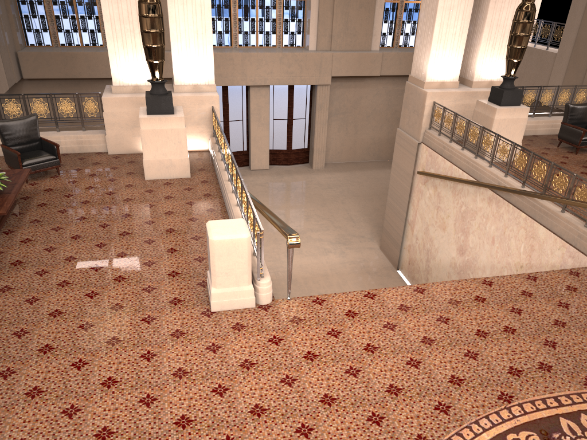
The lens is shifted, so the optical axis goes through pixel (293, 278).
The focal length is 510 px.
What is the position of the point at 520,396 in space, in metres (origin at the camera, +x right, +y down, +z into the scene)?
(1.87, 0.97, 4.16)

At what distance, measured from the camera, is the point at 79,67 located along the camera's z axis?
13980mm

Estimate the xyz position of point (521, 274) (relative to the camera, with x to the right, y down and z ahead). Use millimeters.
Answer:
(2634, -37, 5823)

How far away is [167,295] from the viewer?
5216 mm

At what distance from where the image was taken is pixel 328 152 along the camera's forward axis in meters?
17.6

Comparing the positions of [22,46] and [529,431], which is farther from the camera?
[22,46]

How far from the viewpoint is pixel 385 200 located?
15.1 m

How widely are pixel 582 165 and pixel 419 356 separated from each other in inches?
269

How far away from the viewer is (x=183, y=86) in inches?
347

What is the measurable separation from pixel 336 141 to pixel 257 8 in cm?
481

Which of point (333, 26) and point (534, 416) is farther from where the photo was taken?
point (333, 26)

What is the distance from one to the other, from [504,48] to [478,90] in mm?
898

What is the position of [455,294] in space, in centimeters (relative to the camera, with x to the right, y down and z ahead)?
(174, 17, 543)

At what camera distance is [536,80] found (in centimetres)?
1380

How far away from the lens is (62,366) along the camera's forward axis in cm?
427

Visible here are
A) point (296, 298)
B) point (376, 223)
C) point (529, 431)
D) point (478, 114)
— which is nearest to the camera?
point (529, 431)

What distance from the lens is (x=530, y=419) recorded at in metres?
3.96

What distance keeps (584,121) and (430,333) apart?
7623 millimetres

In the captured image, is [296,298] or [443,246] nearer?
[296,298]

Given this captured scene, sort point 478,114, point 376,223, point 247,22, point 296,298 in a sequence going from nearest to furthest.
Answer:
point 296,298, point 478,114, point 376,223, point 247,22

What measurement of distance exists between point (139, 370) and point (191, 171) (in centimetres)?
479

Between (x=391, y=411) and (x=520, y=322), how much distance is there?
1.94m

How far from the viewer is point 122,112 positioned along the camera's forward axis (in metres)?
8.55
